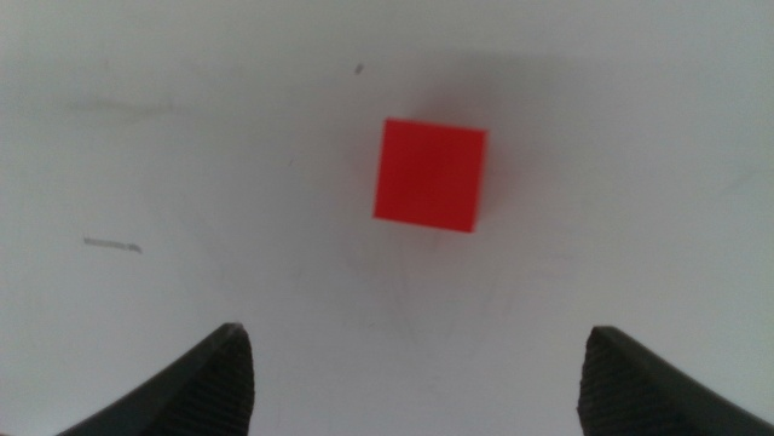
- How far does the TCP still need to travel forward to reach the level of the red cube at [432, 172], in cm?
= 14.1
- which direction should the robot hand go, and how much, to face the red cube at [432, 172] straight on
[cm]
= 1.5 to the right; 0.6 up
